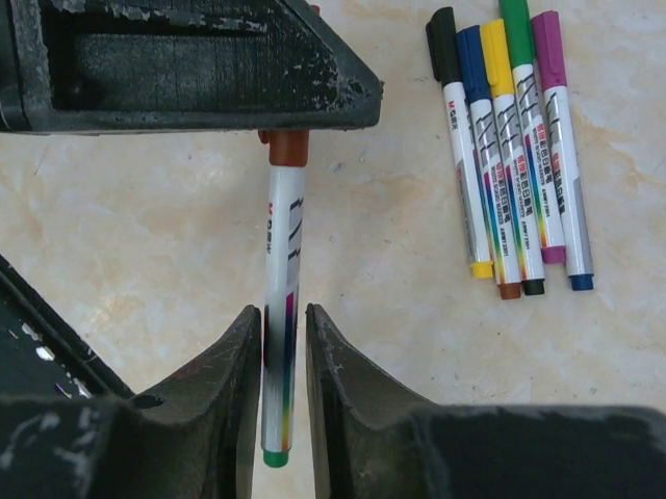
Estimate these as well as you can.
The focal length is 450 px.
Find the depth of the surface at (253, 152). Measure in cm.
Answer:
The distance from the camera to the surface at (253, 152) is 24.8 cm.
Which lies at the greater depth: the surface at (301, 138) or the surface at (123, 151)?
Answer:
Depth comparison of the surface at (301, 138) and the surface at (123, 151): the farther is the surface at (123, 151).
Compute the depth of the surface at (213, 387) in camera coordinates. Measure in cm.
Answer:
Looking through the camera, the surface at (213, 387) is about 8.0 cm away.
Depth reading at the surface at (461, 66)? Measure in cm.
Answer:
The distance between the lens and the surface at (461, 66) is 23.5 cm.
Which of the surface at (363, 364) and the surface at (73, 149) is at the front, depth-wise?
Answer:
For the surface at (363, 364) versus the surface at (73, 149), closer to the camera is the surface at (363, 364).
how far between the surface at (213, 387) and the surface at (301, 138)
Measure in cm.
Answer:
Measured point to point, the surface at (213, 387) and the surface at (301, 138) are 7.0 cm apart.
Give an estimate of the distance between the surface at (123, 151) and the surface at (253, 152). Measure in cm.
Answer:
The vector from the surface at (123, 151) to the surface at (253, 152) has a length of 7.9 cm.
